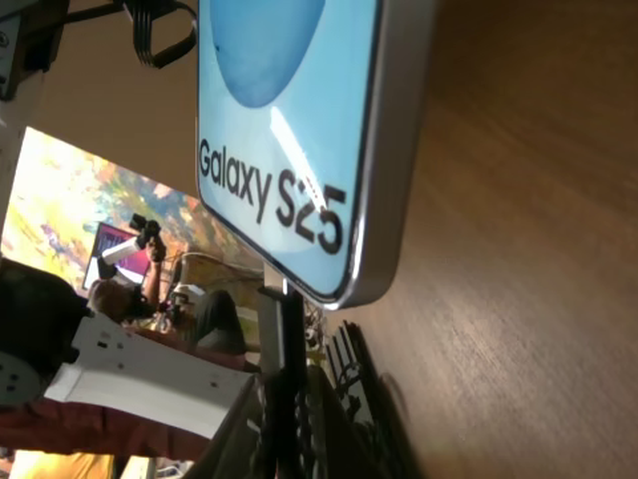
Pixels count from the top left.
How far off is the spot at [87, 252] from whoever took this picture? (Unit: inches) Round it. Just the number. 99
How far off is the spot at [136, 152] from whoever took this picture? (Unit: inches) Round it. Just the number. 31
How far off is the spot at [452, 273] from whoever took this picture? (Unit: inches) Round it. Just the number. 20
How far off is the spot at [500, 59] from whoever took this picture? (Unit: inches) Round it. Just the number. 23
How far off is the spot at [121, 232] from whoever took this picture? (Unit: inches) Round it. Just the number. 98
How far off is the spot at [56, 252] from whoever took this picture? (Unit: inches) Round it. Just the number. 98
